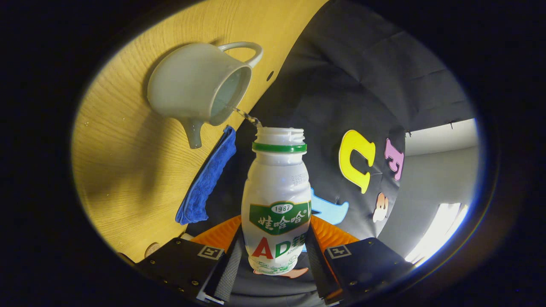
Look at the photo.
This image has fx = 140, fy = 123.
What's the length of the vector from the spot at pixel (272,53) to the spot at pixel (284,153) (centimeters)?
42.0 centimetres
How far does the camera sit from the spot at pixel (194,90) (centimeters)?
6.8 centimetres
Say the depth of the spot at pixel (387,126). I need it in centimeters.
65.1 centimetres
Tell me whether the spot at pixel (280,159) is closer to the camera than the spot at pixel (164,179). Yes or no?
Yes
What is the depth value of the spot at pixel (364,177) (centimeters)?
64.0 centimetres
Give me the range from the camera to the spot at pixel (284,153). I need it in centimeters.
8.4 centimetres
